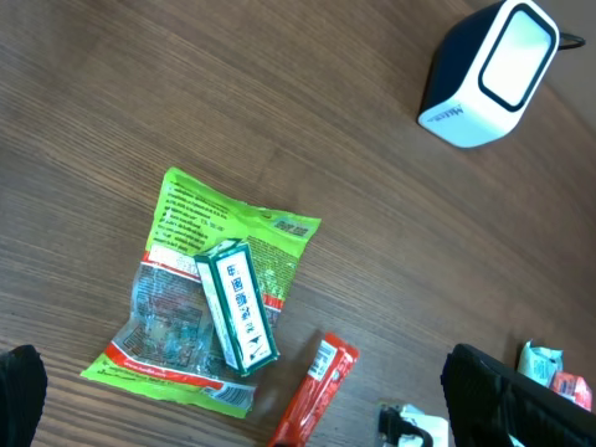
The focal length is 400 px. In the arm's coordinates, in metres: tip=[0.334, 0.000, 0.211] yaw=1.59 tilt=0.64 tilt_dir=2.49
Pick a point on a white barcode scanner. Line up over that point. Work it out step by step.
White barcode scanner: pixel (498, 49)
Going straight down, the gripper lands at: (118, 277)
Offset right in the picture ≈ 0.326 m
Offset up in the picture ≈ 0.208 m
Picture right, in the arm's axes = (cos(yaw), sin(yaw)) = (cos(1.59), sin(1.59)) = (-0.019, 1.000)
Picture up, in the arm's axes = (-sin(yaw), cos(yaw)) = (-1.000, -0.019)
Move = offset right × picture right + offset up × picture up = 0.326 × (-0.019, 1.000) + 0.208 × (-1.000, -0.019) = (-0.214, 0.322) m
New position = tip + move = (0.334, 0.000) + (-0.214, 0.322) = (0.120, 0.322) m
Length of the move = √((-0.214)² + 0.322²) = 0.387 m
Lined up before the move (within 0.02 m)? 0.387 ≥ 0.02, so no
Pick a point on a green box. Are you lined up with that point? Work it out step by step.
Green box: pixel (225, 265)
Going straight down, the gripper lands at: (118, 277)
Offset right in the picture ≈ 0.066 m
Offset up in the picture ≈ 0.011 m
Picture right, in the arm's axes = (cos(yaw), sin(yaw)) = (cos(1.59), sin(1.59)) = (-0.019, 1.000)
Picture up, in the arm's axes = (-sin(yaw), cos(yaw)) = (-1.000, -0.019)
Move = offset right × picture right + offset up × picture up = 0.066 × (-0.019, 1.000) + 0.011 × (-1.000, -0.019) = (-0.012, 0.066) m
New position = tip + move = (0.334, 0.000) + (-0.012, 0.066) = (0.322, 0.066) m
Length of the move = √((-0.012)² + 0.066²) = 0.067 m
Lined up (within 0.02 m)? 0.067 ≥ 0.02, so no
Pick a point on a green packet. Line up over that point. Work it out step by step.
Green packet: pixel (162, 360)
Going straight down, the gripper lands at: (118, 277)
Offset right in the picture ≈ 0.027 m
Offset up in the picture ≈ -0.057 m
Picture right, in the arm's axes = (cos(yaw), sin(yaw)) = (cos(1.59), sin(1.59)) = (-0.019, 1.000)
Picture up, in the arm's axes = (-sin(yaw), cos(yaw)) = (-1.000, -0.019)
Move = offset right × picture right + offset up × picture up = 0.027 × (-0.019, 1.000) + (-0.057) × (-1.000, -0.019) = (0.056, 0.028) m
New position = tip + move = (0.334, 0.000) + (0.056, 0.028) = (0.390, 0.028) m
Length of the move = √(0.056² + 0.028²) = 0.063 m
Lined up before the move (within 0.02 m)? 0.063 ≥ 0.02, so no
